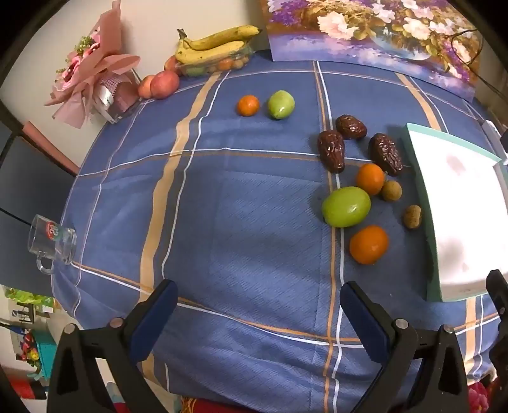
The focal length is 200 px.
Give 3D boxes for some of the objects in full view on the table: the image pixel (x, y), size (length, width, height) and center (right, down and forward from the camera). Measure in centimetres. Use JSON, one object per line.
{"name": "orange tangerine", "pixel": [368, 245], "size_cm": [3.6, 3.1, 3.1], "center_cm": [10.5, 3.6, 15.7]}
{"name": "green jujube fruit", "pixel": [347, 206], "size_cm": [4.8, 3.4, 3.0], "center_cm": [8.9, 0.3, 17.6]}
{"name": "dried red date", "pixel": [330, 144], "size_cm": [4.7, 3.1, 2.5], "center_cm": [8.9, -6.4, 20.9]}
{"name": "dried red date", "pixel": [350, 127], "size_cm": [4.2, 2.8, 2.4], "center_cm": [12.5, -10.2, 21.8]}

